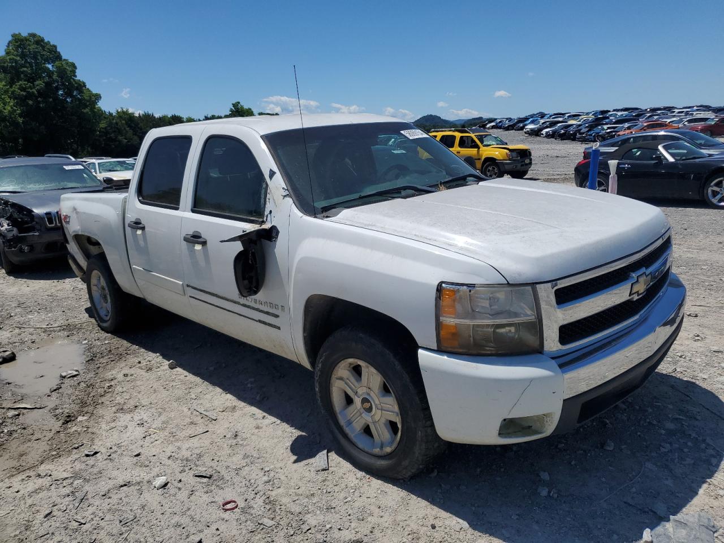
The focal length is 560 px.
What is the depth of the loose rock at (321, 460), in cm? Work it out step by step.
Edge pixels: (321, 451), (322, 471)
Real size ≈ 11.6 cm
Size in the image = √((322 − 321)² + (471 − 451)²) = 20 px
Distance = focal length × real size ÷ size in the image = 560 × 11.6 ÷ 20 = 324.8 cm
